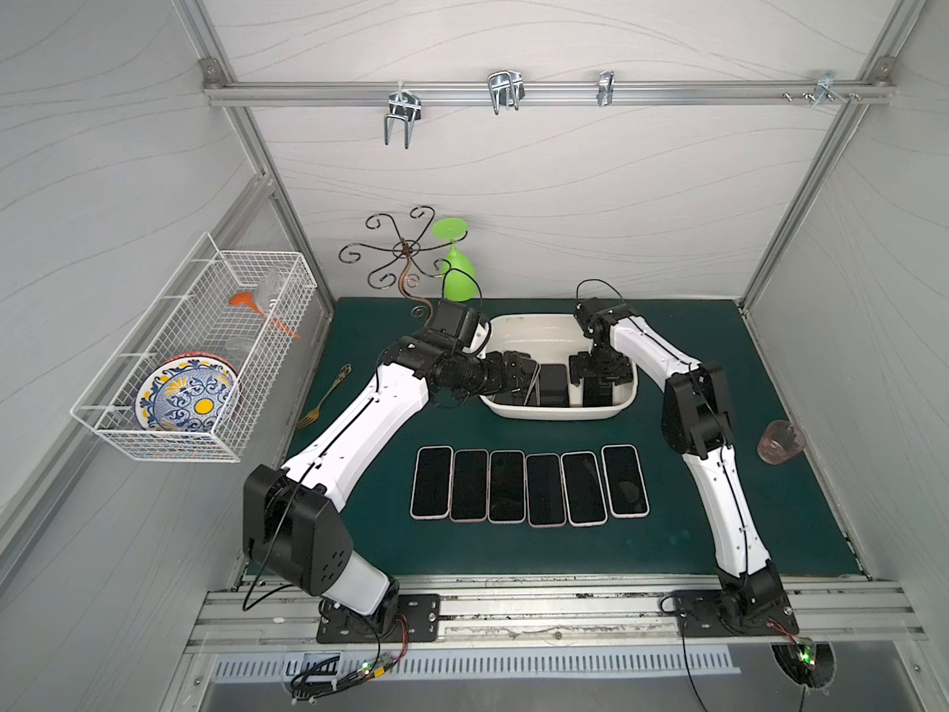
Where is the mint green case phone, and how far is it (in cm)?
(506, 487), 89.0 cm
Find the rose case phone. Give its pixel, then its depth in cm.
(470, 469), 92.0 cm
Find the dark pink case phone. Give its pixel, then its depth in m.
(622, 466), 0.934 m
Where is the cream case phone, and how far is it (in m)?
(581, 477), 0.904 m
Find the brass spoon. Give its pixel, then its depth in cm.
(306, 420), 100.1 cm
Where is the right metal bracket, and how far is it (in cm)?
(825, 87), 78.1 cm
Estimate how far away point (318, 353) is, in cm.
118.5
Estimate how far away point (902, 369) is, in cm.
77.1
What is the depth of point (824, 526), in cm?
86.8
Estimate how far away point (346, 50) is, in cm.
79.2
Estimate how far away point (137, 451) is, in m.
0.585
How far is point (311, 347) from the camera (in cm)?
118.9
